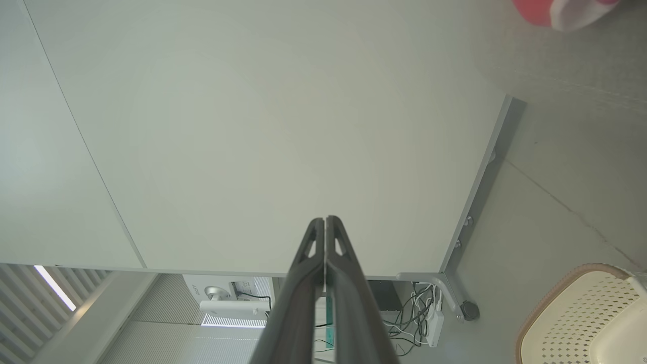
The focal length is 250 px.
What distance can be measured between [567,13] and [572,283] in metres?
0.393

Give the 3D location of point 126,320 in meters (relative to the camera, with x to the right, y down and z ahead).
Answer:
(-2.240, 1.321, 2.730)

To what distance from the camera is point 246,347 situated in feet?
8.992

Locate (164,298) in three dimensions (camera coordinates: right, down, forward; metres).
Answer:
(-2.091, 1.235, 3.193)

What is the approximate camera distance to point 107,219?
2.704 feet

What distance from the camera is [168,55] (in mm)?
573

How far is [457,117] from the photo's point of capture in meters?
0.654

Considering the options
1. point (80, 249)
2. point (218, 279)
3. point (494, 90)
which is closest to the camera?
point (494, 90)

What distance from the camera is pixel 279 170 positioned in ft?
2.430

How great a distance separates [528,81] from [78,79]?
907 mm

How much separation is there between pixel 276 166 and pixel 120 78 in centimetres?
43.9

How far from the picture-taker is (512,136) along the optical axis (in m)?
0.702

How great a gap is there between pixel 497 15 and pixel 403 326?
169.2 cm

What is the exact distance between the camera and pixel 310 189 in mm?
776

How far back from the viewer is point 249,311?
1.342 metres

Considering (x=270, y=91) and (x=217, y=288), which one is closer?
(x=270, y=91)

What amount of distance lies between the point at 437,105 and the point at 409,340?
4.388ft

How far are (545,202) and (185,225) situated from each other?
3.443ft

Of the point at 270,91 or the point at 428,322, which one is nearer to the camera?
the point at 270,91

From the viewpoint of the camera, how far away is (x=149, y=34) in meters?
0.551

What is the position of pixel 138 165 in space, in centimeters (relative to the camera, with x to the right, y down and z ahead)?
(-54.9, -11.3, 72.2)

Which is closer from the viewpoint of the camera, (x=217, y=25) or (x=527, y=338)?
(x=527, y=338)

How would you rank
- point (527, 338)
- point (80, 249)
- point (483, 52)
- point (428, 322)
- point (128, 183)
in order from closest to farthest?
1. point (483, 52)
2. point (527, 338)
3. point (128, 183)
4. point (80, 249)
5. point (428, 322)
